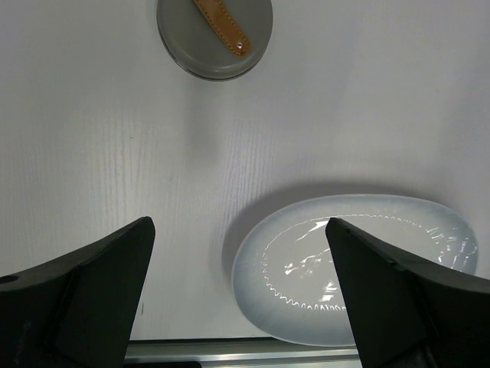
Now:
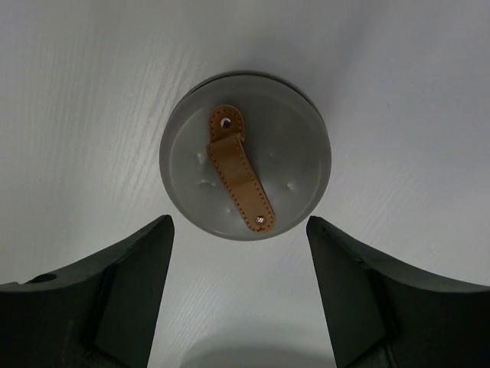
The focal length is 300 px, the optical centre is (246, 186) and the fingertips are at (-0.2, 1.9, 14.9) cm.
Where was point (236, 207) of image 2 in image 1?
[221, 38]
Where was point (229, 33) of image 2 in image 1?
out of view
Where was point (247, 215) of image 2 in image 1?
[230, 44]
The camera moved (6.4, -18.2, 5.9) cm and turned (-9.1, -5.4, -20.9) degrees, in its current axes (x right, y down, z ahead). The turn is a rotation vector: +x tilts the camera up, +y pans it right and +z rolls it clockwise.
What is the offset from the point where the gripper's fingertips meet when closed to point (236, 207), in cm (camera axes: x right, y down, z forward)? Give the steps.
Same point in image 1: (221, 38)
Lens distortion: small
Corrected for the turn = (221, 38) rotated by (9.1, 5.4, 20.9) degrees = (317, -21)
Disparity in y = -21 - 207 = -228 px
Pixels from centre = -21 - 186 = -207 px
Depth = (focal length · move down - pixels from centre · move ahead) / disparity = (300 · (-18.2) - (-207) · 5.9) / (-228) = (-5460 - (-1221.3)) / (-228) = -4238.7 / (-228) = 18.6 cm
Right of the camera = (x - centre x) · depth / focal length = (236 - 246) · 18.6 / 300 = -0.6 cm
Down from the camera = (y - centre y) · depth / focal length = (207 - 186) · 18.6 / 300 = 1.3 cm
Offset = (right, down, depth) - fingertips = (-0.6, 1.3, 18.6) - (-0.2, 1.9, 14.9) = (-0.4, -0.6, 3.7) cm
Would closing now pinch that exact spot? no
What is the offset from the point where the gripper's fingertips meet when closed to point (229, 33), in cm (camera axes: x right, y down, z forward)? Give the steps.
Same point in image 1: out of view, so can't triangulate
Depth ≈ 16.8 cm
Right of the camera = (x - centre x) · depth / focal length = (229 - 246) · 16.8 / 300 = -1.0 cm
Down from the camera = (y - centre y) · depth / focal length = (33 - 186) · 16.8 / 300 = -8.6 cm
Offset = (right, down, depth) - fingertips = (-1.0, -8.6, 16.8) - (-0.2, 1.9, 14.9) = (-0.8, -10.5, 1.9) cm
Would closing now pinch that exact spot? no
